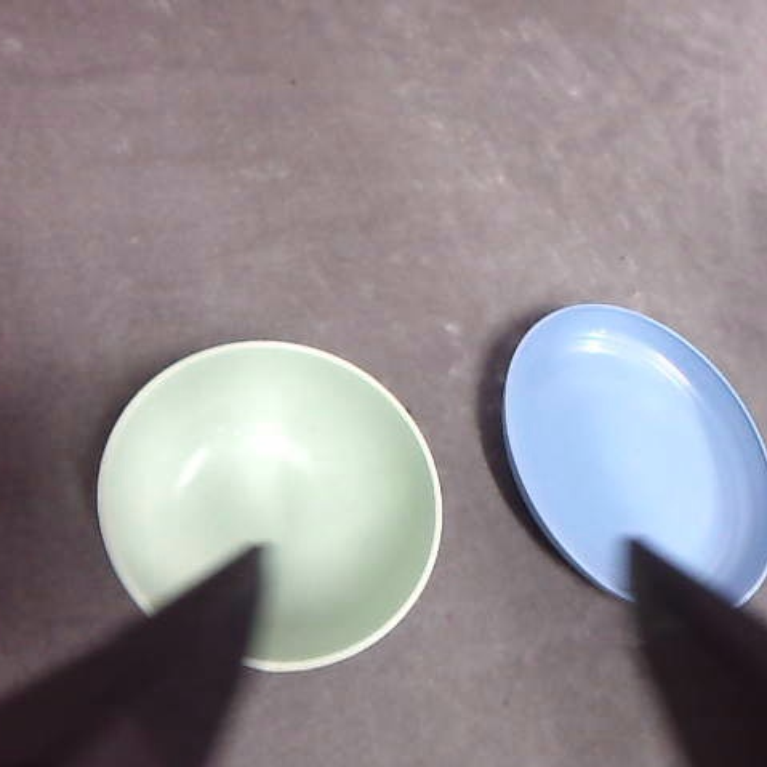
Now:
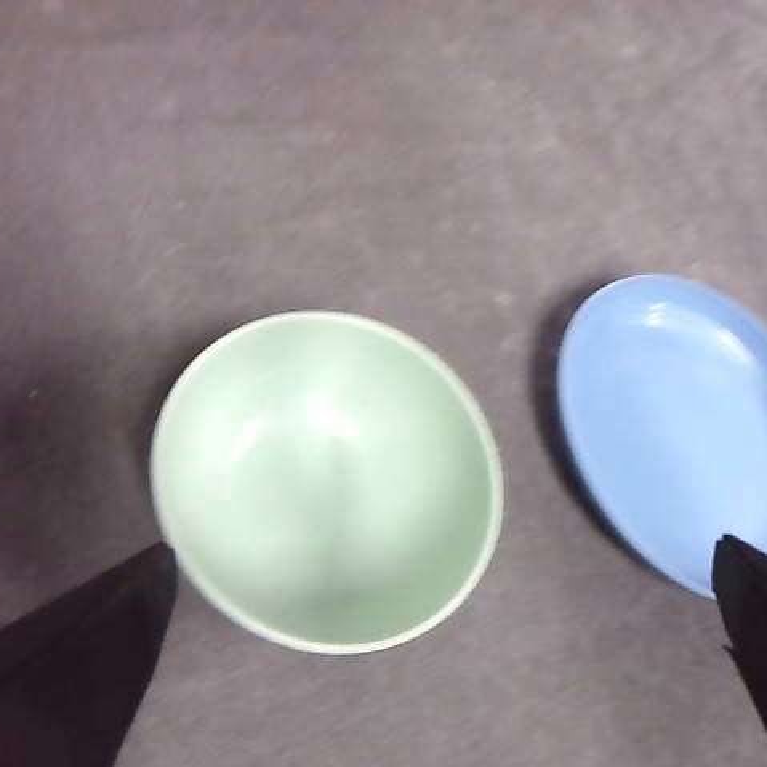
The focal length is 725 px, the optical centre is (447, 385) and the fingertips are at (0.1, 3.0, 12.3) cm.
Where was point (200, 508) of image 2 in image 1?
[147, 535]
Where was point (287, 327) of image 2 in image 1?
[234, 357]
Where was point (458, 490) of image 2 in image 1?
[404, 514]
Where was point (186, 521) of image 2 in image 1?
[133, 548]
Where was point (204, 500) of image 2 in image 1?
[151, 527]
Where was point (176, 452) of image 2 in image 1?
[123, 480]
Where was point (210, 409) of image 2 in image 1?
[157, 437]
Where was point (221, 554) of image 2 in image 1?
[168, 580]
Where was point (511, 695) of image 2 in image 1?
[456, 711]
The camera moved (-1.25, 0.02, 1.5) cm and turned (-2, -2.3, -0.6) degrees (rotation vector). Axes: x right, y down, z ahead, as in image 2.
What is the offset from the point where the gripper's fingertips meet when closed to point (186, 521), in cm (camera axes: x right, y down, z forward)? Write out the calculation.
In image 1: (133, 548)
Lens distortion: small
Corrected for the turn = (133, 548) rotated by (2, 2.3, 0.6) degrees = (168, 516)
Disparity in x = 168 - 186 = -18 px
Pixels from centre = 168 - 447 = -279 px
Depth = (focal length × move right - pixels from centre × move ahead) / disparity = (725 × (-1.25) - (-279) × 1.5) / (-18) = (-906.25 - (-418.5)) / (-18) = -487.75 / (-18) = 27.1 cm
Right of the camera = (x - centre x) × depth / focal length = (186 - 447) × 27.1 / 725 = -9.8 cm
Down from the camera = (y - centre y) × depth / focal length = (521 - 385) × 27.1 / 725 = 5.1 cm
Offset = (right, down, depth) - fingertips = (-9.8, 5.1, 27.1) - (0.1, 3.0, 12.3) = (-9.9, 2.1, 14.8) cm
Would the fingertips close on that exact spot? no
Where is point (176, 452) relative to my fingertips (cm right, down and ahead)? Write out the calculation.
In image 1: (123, 480)
Lens distortion: small
Corrected for the turn = (123, 480) rotated by (2, 2.3, 0.6) degrees = (158, 450)
Disparity in x = 158 - 176 = -18 px
Pixels from centre = 158 - 447 = -289 px
Depth = (focal length × move right - pixels from centre × move ahead) / disparity = (725 × (-1.25) - (-289) × 1.5) / (-18) = (-906.25 - (-433.5)) / (-18) = -472.75 / (-18) = 26.3 cm
Right of the camera = (x - centre x) × depth / focal length = (176 - 447) × 26.3 / 725 = -9.8 cm
Down from the camera = (y - centre y) × depth / focal length = (452 - 385) × 26.3 / 725 = 2.4 cm
Offset = (right, down, depth) - fingertips = (-9.8, 2.4, 26.3) - (0.1, 3.0, 12.3) = (-9.9, -0.6, 14.0) cm
Would the fingertips close on that exact spot? no
